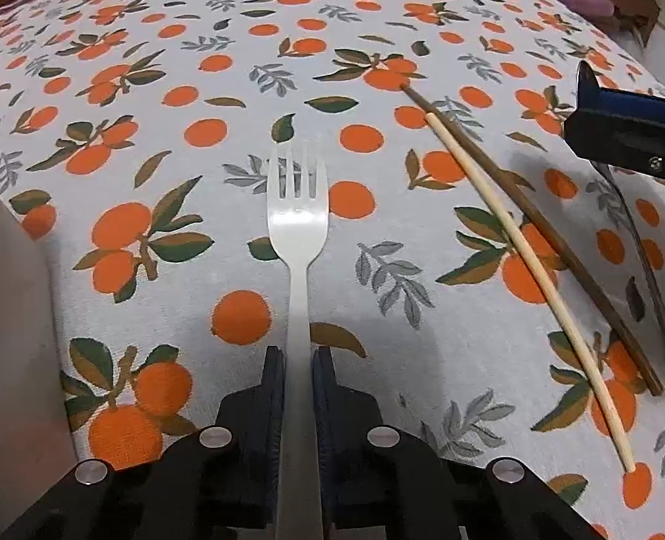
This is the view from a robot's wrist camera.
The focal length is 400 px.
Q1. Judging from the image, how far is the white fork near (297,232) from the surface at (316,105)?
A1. about 8.4 cm

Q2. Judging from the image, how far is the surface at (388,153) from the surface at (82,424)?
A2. about 17.2 cm

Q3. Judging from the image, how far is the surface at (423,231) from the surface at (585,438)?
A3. about 10.7 cm

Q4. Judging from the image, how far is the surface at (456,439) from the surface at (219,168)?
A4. about 14.8 cm

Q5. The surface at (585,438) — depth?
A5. about 12.1 cm

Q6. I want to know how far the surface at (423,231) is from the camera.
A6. about 16.3 cm

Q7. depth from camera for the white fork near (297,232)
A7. about 15.7 cm

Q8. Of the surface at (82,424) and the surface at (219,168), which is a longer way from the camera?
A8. the surface at (219,168)

